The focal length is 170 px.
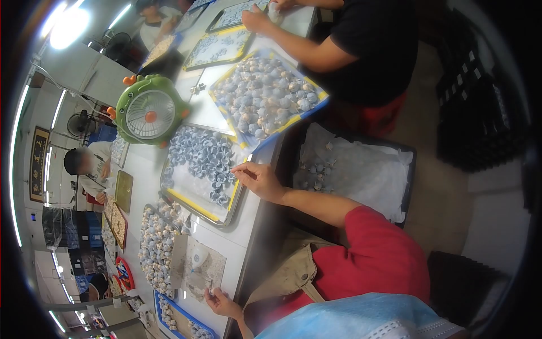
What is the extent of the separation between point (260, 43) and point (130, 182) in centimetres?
92.8

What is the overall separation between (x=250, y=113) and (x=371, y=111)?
1.935 feet

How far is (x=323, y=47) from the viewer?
0.371 metres

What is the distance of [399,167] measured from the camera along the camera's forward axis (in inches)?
20.46

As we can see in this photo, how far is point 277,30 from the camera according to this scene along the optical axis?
403 millimetres

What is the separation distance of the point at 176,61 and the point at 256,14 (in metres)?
0.496

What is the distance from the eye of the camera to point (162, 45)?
2.590 ft

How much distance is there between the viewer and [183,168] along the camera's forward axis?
0.539m

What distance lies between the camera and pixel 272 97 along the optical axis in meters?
0.405

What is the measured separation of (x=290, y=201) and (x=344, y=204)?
129mm

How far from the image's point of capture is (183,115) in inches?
22.38

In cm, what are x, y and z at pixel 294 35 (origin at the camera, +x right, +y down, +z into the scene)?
(6.6, -40.3, 40.2)

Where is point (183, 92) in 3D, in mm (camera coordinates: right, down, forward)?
(-393, -341, 641)

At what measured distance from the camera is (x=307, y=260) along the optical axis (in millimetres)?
300

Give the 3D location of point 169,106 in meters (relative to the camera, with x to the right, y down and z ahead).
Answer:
(-0.410, -0.255, 0.573)

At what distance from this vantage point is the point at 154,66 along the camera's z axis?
0.632 meters
